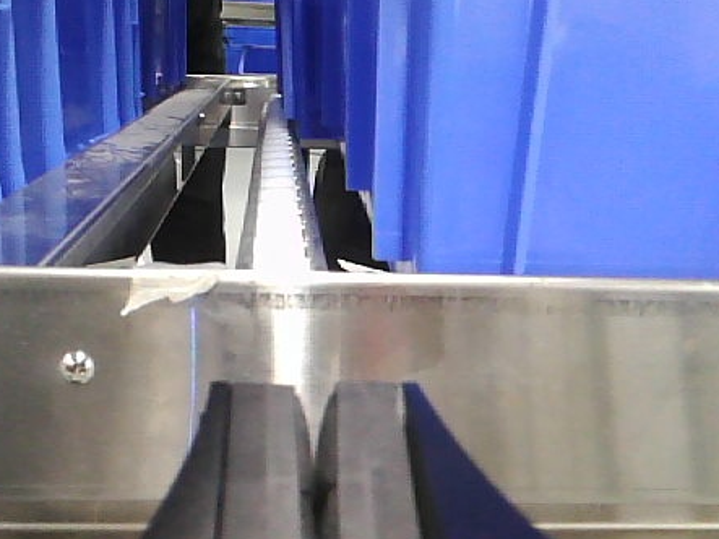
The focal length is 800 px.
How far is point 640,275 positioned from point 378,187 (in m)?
0.082

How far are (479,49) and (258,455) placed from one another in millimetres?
163

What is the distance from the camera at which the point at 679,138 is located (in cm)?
23.6

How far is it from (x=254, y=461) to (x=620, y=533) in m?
0.168

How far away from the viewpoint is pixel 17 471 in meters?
0.214

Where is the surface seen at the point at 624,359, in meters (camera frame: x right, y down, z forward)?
(0.071, 0.024, 0.230)

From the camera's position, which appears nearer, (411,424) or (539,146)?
(411,424)

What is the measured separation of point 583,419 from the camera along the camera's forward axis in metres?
0.226

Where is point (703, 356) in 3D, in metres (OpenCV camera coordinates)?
(0.092, 0.023, 0.232)

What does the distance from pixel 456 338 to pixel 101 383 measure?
0.094m

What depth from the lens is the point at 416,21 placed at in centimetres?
24.0

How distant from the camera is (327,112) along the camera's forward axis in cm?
63.8

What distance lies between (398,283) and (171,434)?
7.2 centimetres

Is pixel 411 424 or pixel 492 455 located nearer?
pixel 411 424

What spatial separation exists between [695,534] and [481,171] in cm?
11.5

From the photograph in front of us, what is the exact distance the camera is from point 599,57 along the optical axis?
0.736 feet

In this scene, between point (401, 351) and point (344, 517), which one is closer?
point (344, 517)

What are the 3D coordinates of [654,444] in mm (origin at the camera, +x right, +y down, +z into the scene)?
(78, 46, 229)

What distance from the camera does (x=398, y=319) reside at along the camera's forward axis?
0.224m

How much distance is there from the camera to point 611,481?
0.751 ft

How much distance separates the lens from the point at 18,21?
34.5 cm
